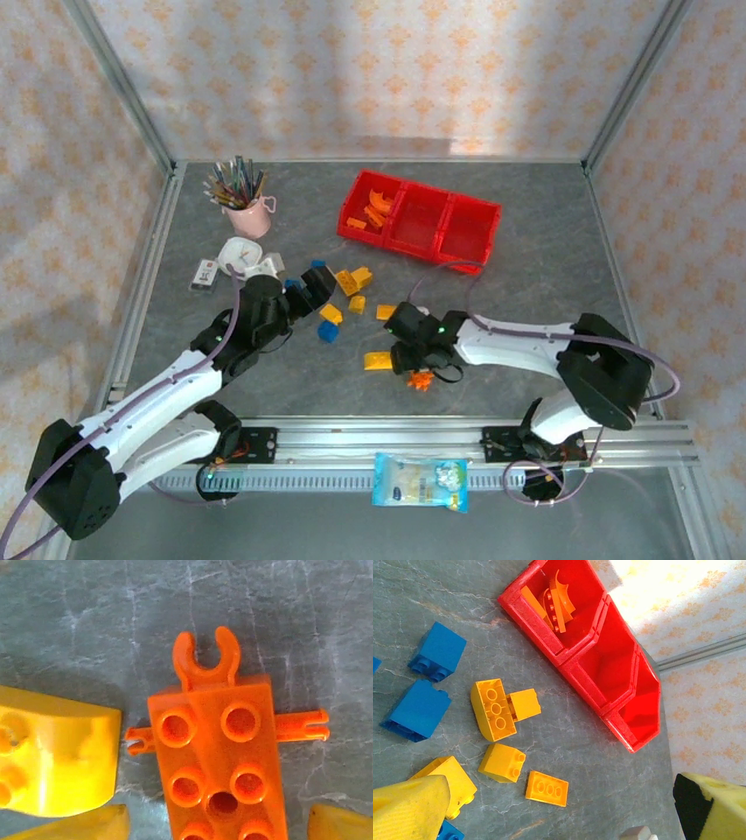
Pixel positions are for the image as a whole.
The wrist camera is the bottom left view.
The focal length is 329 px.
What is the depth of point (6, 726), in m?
0.09
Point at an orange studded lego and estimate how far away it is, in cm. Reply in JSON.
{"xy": [216, 774], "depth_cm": 8.5}
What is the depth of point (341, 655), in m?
0.09
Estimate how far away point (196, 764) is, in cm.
8.5
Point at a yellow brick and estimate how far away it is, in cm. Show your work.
Location: (26, 753)
Edges: (15, 810), (39, 694)
Size in the image = √((39 - 15)² + (810 - 694)²) = 118 px
Actual size ≈ 3.6 cm
Depth = focal length × actual size / size in the image = 329 × 3.6 / 118 = 10.0 cm
